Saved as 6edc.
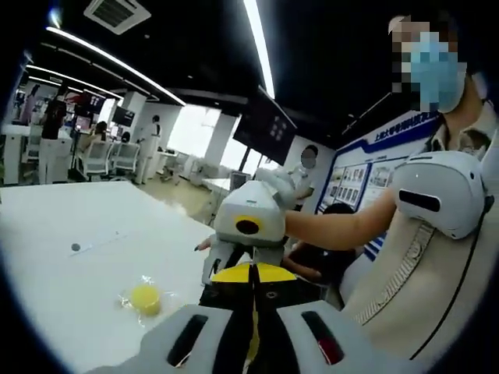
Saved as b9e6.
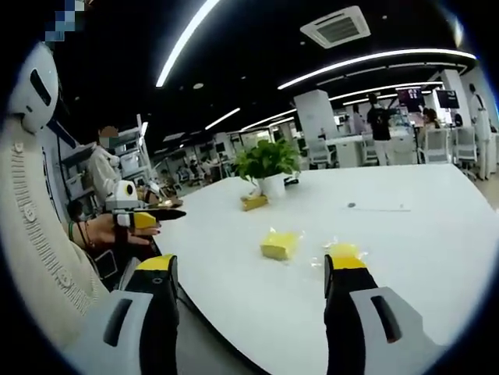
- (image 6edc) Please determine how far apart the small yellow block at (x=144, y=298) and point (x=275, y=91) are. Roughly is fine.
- 355 centimetres
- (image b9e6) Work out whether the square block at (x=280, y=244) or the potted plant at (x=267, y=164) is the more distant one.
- the potted plant
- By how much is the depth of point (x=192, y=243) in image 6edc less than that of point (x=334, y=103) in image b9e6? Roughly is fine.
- 464 centimetres
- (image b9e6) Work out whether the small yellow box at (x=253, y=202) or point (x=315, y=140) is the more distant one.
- point (x=315, y=140)
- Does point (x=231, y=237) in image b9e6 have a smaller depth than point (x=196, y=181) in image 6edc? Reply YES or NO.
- YES
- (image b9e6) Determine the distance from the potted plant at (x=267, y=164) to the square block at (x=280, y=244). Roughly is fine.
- 44 centimetres
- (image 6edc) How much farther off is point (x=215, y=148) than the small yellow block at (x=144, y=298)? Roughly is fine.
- 488 centimetres
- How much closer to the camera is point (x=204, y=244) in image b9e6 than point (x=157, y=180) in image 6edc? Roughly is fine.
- 346 centimetres
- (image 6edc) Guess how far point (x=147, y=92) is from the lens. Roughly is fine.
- 455 centimetres
